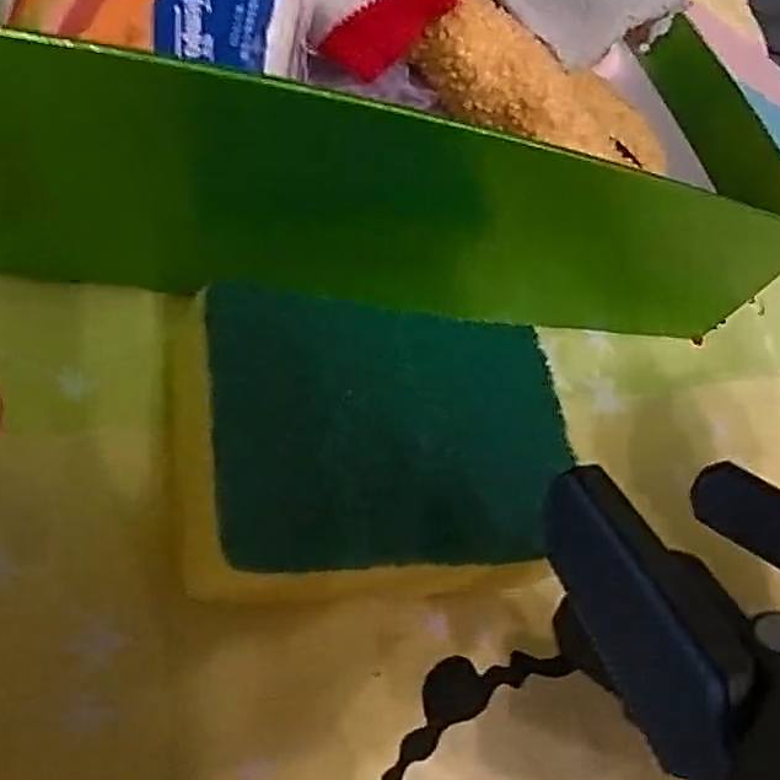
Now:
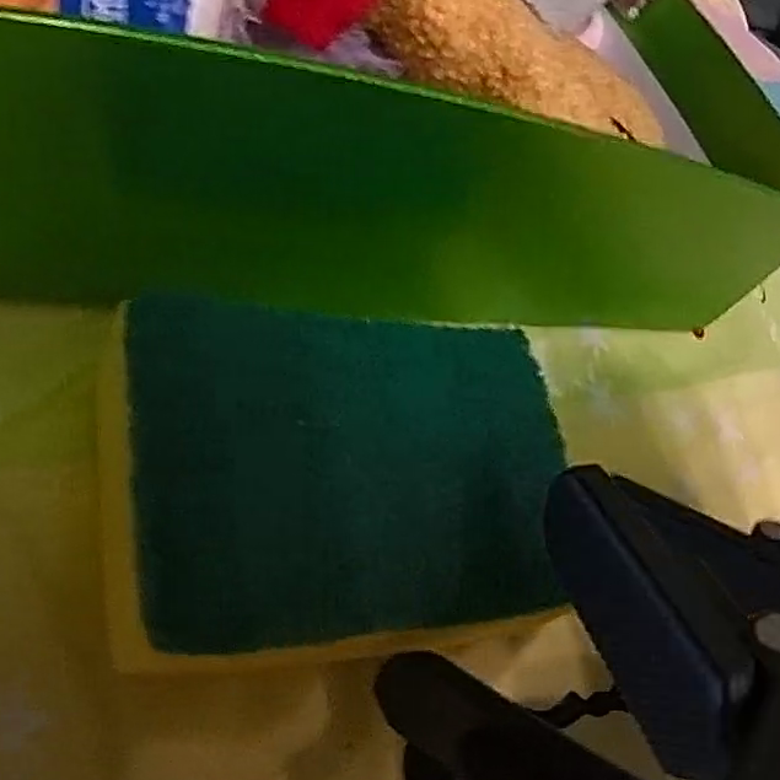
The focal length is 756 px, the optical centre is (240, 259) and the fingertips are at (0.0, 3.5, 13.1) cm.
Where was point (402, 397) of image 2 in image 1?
[432, 379]
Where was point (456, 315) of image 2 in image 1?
[477, 312]
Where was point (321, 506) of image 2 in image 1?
[364, 461]
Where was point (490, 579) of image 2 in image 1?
[501, 530]
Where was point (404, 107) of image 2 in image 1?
[440, 137]
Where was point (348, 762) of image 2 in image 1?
[378, 685]
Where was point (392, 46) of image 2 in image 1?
[428, 78]
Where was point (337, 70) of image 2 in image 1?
[385, 104]
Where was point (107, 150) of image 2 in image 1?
[194, 163]
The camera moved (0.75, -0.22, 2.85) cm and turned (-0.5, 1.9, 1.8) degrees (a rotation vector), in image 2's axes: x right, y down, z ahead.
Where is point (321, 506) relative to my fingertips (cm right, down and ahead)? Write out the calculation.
Match in image 1: (364, 461)
Lens distortion: small
With the camera's turn undone = (364, 461) rotated by (0.5, -1.9, -1.8) degrees = (344, 449)
Shift in y = 449 - 506 = -57 px
Pixels from centre = 449 - 259 = 190 px
Depth = (focal length * move down - pixels from centre * move ahead) / shift = (756 * (-0.22) - 190 * 2.85) / (-57) = (-166.32 - 541.5) / (-57) = -707.82 / (-57) = 12.4 cm
Right of the camera ≈ 1.4 cm
Down from the camera ≈ 4.2 cm
Offset = (right, down, depth) - fingertips = (1.4, 4.2, 12.4) - (0.0, 3.5, 13.1) = (1.4, 0.7, -0.7) cm
Would closing now pinch that exact spot? yes
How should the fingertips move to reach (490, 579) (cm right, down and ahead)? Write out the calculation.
Match in image 1: (501, 530)
Lens distortion: too large to triangulate
Depth by eye ≈ 12.0 cm
Right of the camera ≈ 4.4 cm
Down from the camera ≈ 5.7 cm
Offset = (right, down, depth) - fingertips = (4.4, 5.7, 12.0) - (0.0, 3.5, 13.1) = (4.4, 2.2, -1.1) cm
Would closing now pinch that exact spot? maybe
